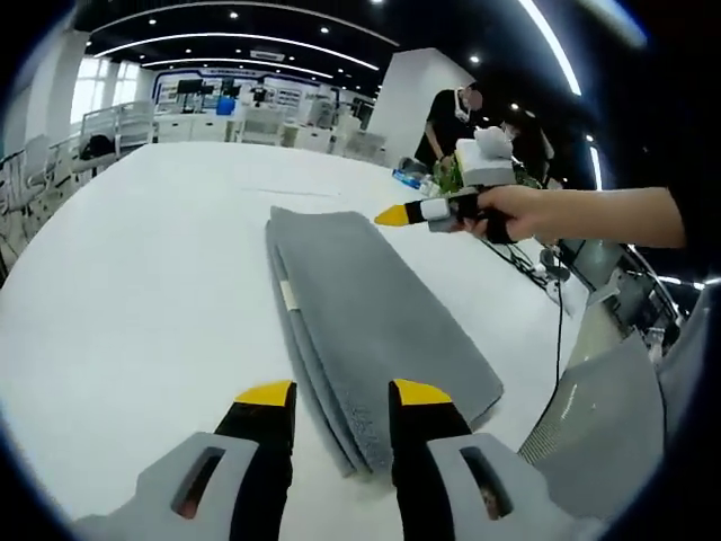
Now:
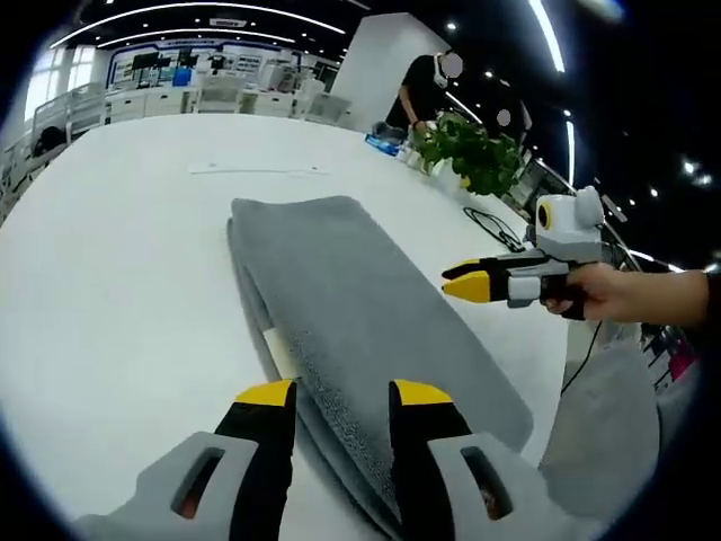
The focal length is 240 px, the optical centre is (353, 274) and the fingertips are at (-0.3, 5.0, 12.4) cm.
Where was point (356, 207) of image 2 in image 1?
[366, 221]
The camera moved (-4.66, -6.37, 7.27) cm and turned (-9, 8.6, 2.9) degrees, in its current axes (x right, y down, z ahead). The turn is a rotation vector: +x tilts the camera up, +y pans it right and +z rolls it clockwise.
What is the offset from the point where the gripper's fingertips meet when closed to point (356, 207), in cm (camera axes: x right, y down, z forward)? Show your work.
Match in image 1: (366, 221)
Lens distortion: small
With the camera's turn undone = (366, 221) rotated by (9, -8.6, -2.9) degrees = (326, 180)
Disparity in x = 326 − 356 = -30 px
Pixels from centre = 326 − 353 = -27 px
Depth = (focal length × move right − pixels from centre × move ahead) ÷ disparity = (240 × (-4.66) − (-27) × 7.27) ÷ (-30) = (-1118.4 − (-196.29)) ÷ (-30) = -922.11 ÷ (-30) = 30.7 cm
Right of the camera ≈ 0.4 cm
Down from the camera ≈ -8.8 cm
From the fingertips = (right, down, depth) − fingertips = (0.4, -8.8, 30.7) − (-0.3, 5.0, 12.4) = (0.7, -13.8, 18.3) cm
Between the fingers? no
